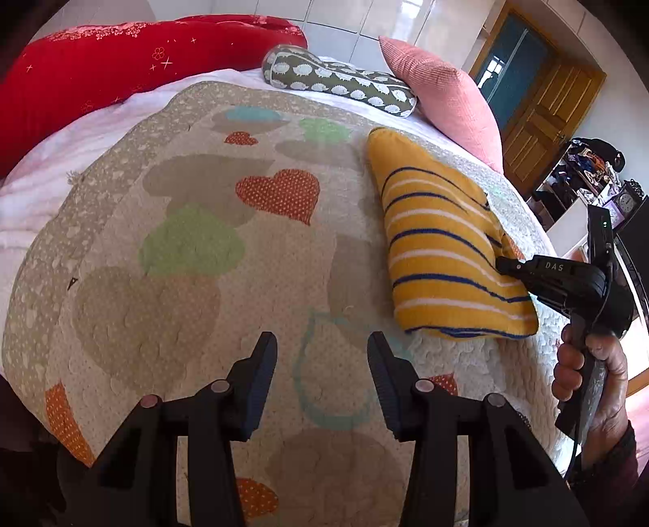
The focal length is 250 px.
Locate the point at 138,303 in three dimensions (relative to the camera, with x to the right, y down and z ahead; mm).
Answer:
(-136, 24, 146)

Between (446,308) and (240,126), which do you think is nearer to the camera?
(446,308)

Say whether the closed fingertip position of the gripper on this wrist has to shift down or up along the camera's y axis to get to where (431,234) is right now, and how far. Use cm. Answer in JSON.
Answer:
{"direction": "up", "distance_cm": 6.6}

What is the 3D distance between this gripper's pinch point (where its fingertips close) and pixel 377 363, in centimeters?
3.9

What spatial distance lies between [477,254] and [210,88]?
0.55m

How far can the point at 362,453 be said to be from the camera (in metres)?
0.13

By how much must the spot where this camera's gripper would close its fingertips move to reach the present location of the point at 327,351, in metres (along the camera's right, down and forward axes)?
(0.004, 0.022, 0.041)

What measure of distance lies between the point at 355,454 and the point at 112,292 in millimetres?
213

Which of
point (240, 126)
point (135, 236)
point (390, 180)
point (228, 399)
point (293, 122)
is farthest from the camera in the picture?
point (293, 122)

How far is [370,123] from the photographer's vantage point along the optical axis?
444 millimetres

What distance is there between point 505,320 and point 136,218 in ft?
1.20

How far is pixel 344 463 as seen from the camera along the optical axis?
0.13 m

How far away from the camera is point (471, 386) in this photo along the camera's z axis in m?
0.18

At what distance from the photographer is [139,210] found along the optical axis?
0.19 m

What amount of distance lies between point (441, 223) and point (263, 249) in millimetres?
158

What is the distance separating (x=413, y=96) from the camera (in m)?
0.52

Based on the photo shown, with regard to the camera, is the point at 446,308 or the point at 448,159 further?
the point at 448,159

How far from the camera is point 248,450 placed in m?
0.12

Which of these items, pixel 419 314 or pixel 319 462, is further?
pixel 419 314

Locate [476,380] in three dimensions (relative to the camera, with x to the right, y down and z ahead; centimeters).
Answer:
(14.5, 10.3, 18.7)

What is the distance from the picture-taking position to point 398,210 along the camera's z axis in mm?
222

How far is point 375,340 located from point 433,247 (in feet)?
0.39

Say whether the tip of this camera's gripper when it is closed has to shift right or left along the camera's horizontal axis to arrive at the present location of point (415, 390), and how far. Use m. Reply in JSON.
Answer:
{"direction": "right", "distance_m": 0.031}

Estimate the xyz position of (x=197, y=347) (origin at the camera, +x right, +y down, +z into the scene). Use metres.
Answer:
(-0.084, 0.051, 0.146)

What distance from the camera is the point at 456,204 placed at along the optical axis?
0.22m

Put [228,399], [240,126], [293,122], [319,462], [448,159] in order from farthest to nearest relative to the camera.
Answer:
1. [448,159]
2. [293,122]
3. [240,126]
4. [319,462]
5. [228,399]

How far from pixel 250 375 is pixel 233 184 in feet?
0.73
